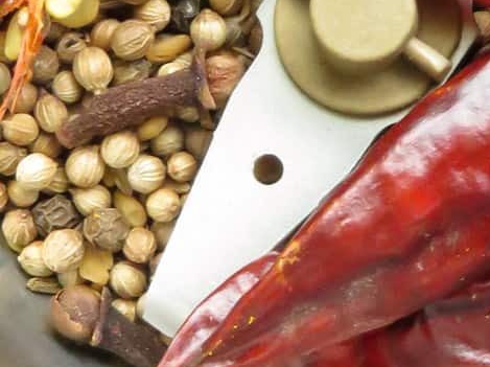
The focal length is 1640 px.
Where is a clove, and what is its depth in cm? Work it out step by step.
Pixel: (138, 105)
Edges: (56, 134), (205, 77)
Apparent size = sqrt((205 - 56)^2 + (134 - 77)^2) = 160 px
Actual size: about 1.6 cm
Depth = focal length * actual size / apparent size = 1640 * 1.6 / 160 = 16.4 cm
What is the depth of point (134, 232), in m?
0.163
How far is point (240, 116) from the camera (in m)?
0.159
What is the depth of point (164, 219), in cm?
16.3
